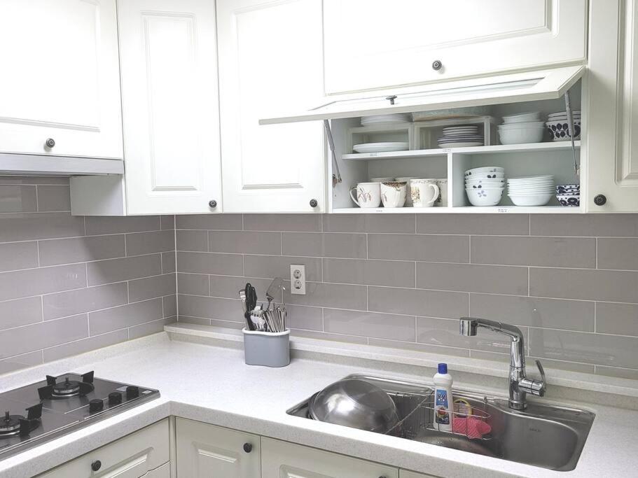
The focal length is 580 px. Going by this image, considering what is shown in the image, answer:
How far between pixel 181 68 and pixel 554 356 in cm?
164

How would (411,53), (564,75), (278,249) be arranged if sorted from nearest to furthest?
(564,75), (411,53), (278,249)

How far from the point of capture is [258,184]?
208 cm

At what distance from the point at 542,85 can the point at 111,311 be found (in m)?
1.87

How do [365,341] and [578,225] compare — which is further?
[365,341]

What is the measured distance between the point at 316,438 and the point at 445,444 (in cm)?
40

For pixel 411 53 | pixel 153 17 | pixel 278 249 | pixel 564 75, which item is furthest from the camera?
pixel 278 249

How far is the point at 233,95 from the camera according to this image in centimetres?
211

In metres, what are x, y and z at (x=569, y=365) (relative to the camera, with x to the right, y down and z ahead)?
(0.83, 0.42, 1.92)

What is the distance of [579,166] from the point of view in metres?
1.64

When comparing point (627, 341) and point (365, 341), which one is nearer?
point (627, 341)

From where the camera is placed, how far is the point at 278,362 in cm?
225

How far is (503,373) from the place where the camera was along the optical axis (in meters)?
1.95

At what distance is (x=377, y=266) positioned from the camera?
7.37ft

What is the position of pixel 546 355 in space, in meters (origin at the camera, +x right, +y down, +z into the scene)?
(0.76, 0.39, 1.95)

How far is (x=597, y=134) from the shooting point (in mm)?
1525

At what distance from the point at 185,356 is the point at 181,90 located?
1073 millimetres

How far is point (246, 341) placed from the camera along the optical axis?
2.30 m

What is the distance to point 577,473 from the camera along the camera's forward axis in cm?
140

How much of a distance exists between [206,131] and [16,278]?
2.79 feet

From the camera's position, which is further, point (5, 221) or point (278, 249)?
point (278, 249)

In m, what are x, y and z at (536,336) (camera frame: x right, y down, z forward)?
(0.73, 0.33, 1.96)

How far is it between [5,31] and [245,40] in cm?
76
